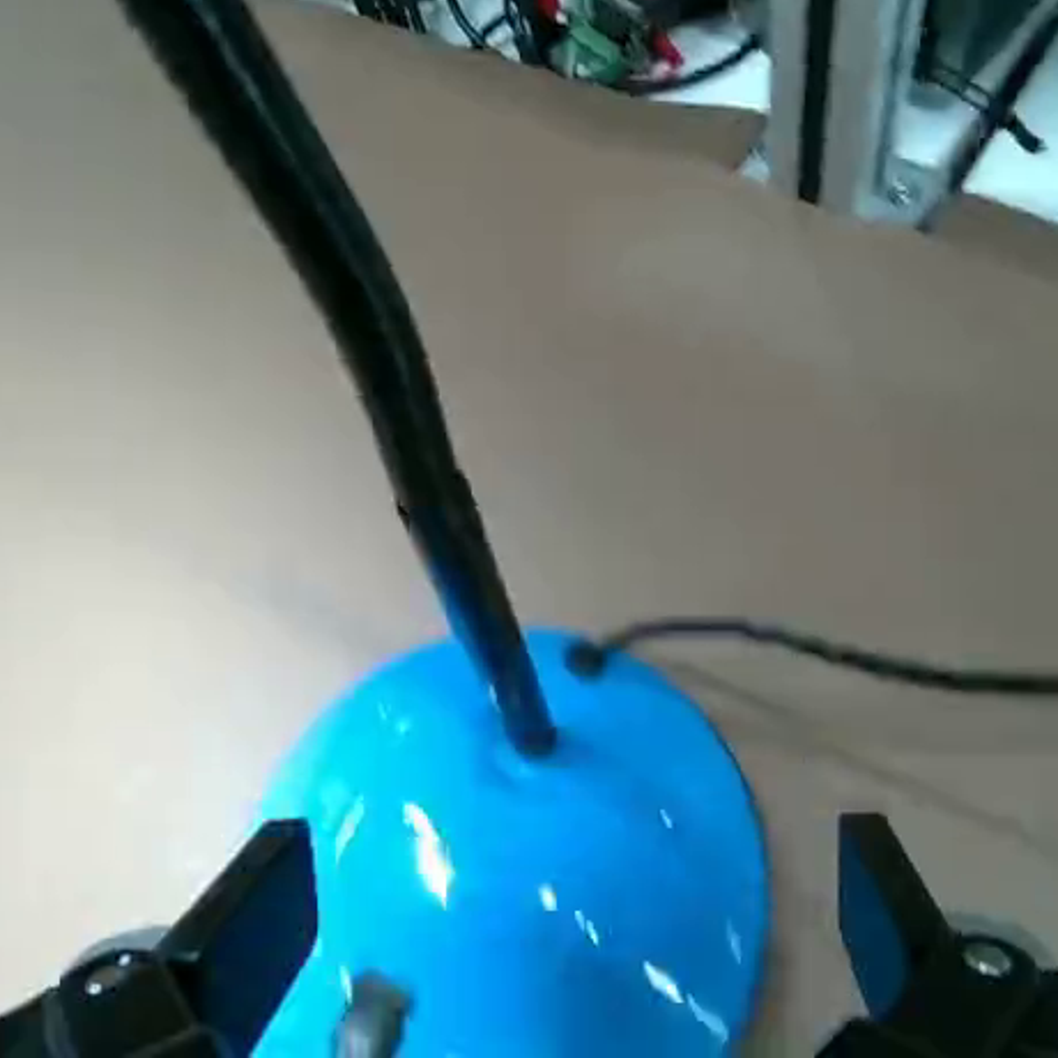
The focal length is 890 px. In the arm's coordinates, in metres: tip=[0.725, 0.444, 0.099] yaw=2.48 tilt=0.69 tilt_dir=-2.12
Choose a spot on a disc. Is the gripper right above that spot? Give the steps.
Disc: at (527, 847)
Where the gripper would land: (629, 893)
Gap right in the image ≈ -0.024 m
Gap up in the image ≈ 0.010 m
Image right, in the arm's axes = (cos(yaw), sin(yaw)) = (cos(2.48), sin(2.48)) = (-0.789, 0.614)
Image up, in the arm's axes = (-sin(yaw), cos(yaw)) = (-0.614, -0.789)
Move = gap right × image right + gap up × image up = -0.024 × (-0.789, 0.614) + 0.010 × (-0.614, -0.789) = (0.013, -0.023) m
New position = tip + move = (0.725, 0.444) + (0.013, -0.023) = (0.738, 0.421) m
Length of the move = √(0.013² + (-0.023)²) = 0.026 m
Lined up (within 0.02 m)? 0.026 ≥ 0.02, so no
